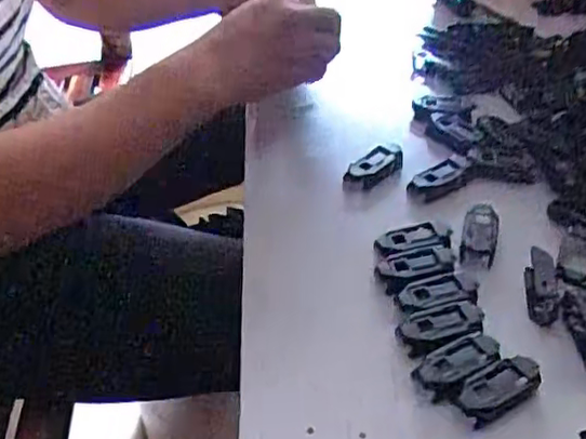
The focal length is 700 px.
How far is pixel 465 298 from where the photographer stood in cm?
41.9

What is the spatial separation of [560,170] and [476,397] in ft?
0.714

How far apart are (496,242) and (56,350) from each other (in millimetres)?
400

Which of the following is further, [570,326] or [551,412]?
[570,326]

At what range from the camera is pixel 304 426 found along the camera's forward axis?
37.2 centimetres

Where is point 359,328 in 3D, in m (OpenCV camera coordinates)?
(0.040, 0.065, 0.420)

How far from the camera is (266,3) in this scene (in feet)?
1.730

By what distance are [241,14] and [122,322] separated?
0.917ft

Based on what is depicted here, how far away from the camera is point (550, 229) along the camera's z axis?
46.5cm

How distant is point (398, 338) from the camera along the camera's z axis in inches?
15.90

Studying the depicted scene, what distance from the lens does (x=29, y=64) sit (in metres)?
0.681

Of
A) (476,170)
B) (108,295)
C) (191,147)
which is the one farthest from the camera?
(191,147)

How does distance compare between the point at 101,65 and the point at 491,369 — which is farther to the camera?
the point at 101,65

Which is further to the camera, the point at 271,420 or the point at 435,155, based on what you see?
the point at 435,155

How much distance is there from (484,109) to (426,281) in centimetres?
21.2

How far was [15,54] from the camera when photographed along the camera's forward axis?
63.2 cm

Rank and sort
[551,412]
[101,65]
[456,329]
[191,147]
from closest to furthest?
1. [551,412]
2. [456,329]
3. [191,147]
4. [101,65]

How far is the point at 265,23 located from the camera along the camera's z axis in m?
0.526

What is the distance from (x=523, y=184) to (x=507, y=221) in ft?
0.159

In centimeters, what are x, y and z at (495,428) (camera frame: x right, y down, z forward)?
(10.3, 10.7, 36.0)

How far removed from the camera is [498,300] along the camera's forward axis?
41.8cm

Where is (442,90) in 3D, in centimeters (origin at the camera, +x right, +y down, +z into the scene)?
(13.0, -11.2, 60.7)

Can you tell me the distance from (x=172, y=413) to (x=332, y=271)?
1.593 feet
